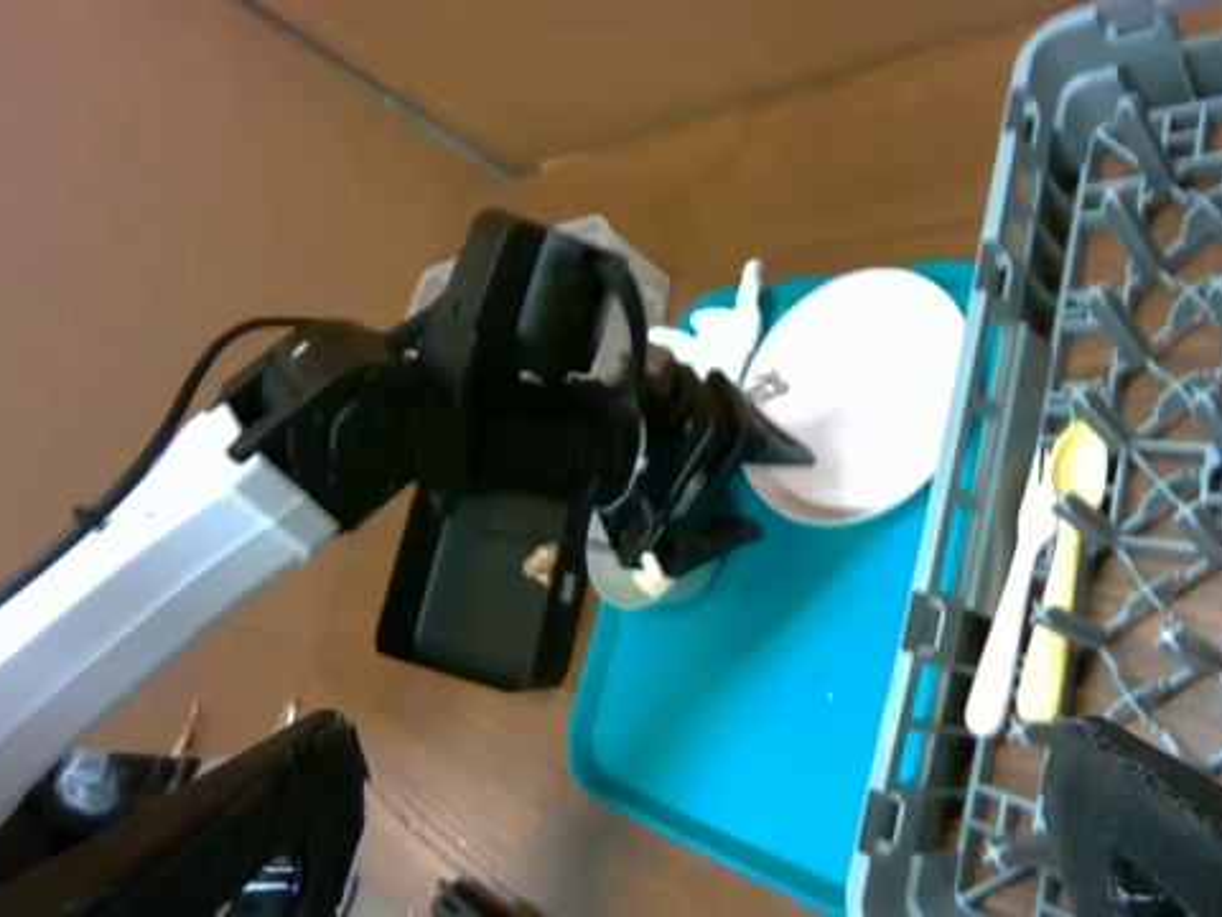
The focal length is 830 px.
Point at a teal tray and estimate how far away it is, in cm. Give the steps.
Pixel: (729, 701)
Edge pixels: (700, 850), (770, 511)
Size in the image = √((770 − 700)² + (850 − 511)²) = 346 px
Physical size ≈ 23.4 cm
Depth = focal length × physical size / size in the image = 830 × 23.4 / 346 = 56.1 cm
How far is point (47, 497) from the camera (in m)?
0.846
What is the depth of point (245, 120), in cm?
94.4
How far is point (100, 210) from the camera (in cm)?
86.0
